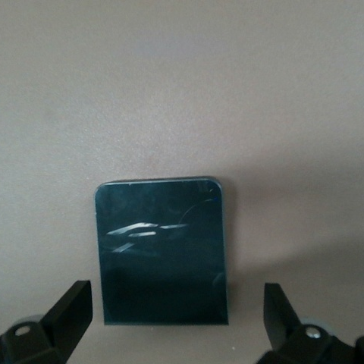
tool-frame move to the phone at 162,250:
Left 11 mm / up 21 mm / forward 6 mm
